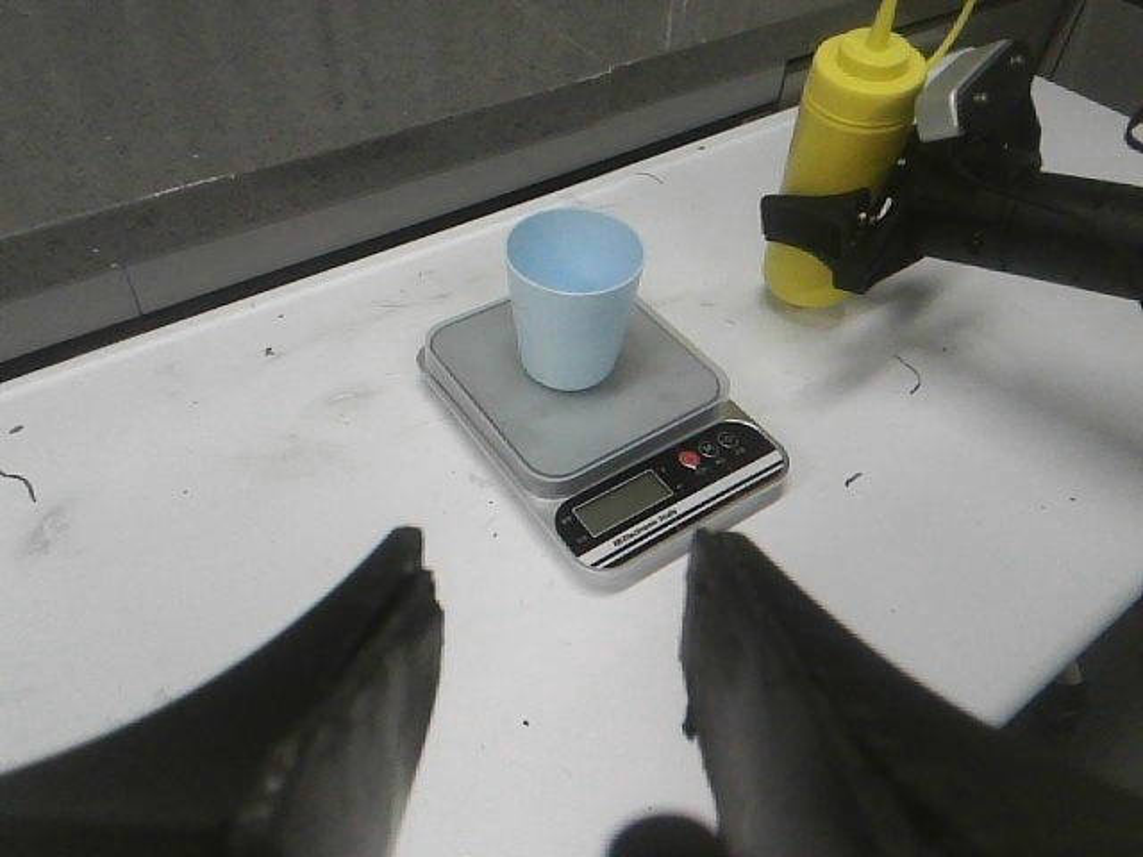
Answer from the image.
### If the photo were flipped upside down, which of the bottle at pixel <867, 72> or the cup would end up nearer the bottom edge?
The bottle.

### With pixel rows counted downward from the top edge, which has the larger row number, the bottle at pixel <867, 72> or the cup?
The cup.

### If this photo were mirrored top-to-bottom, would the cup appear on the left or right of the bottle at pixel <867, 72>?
Left.

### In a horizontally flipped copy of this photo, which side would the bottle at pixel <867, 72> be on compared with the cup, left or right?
Left.

